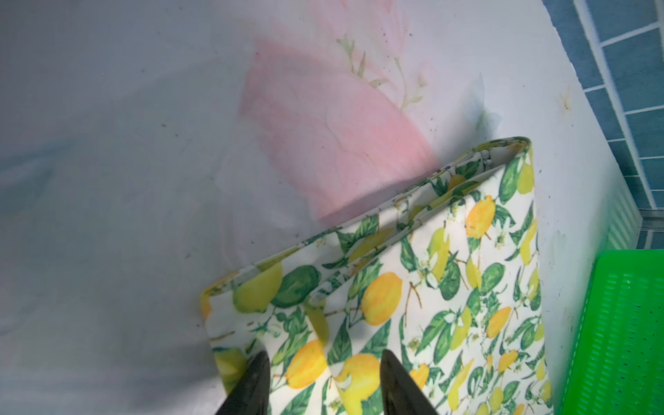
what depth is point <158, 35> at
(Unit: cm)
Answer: 7.4 cm
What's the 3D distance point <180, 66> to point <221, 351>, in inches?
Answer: 3.8 in
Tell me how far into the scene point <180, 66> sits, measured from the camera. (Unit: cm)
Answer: 7.8 cm
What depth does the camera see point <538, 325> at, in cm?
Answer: 20.7 cm
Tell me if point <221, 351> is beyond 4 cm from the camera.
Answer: yes
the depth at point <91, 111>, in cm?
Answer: 6.9 cm
